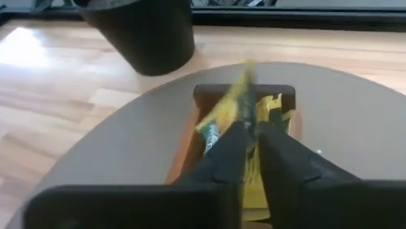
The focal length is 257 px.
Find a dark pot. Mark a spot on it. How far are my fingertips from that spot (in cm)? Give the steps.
Where the fingertips would meet: pixel (253, 131), depth: about 10.9 cm
Dark pot: pixel (140, 12), depth: about 22.5 cm
Ahead = object depth - fingertip depth = 22.5 - 10.9 = 11.6 cm
Right of the fingertips: about -8.8 cm
Down from the fingertips: about -8.5 cm
Distance = sqrt(ahead^2 + right^2 + down^2) = sqrt(11.6^2 + (-8.8)^2 + (-8.5)^2) = 16.9 cm
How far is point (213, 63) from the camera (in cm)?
30.2
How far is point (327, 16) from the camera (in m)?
0.300
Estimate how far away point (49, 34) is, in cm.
42.2
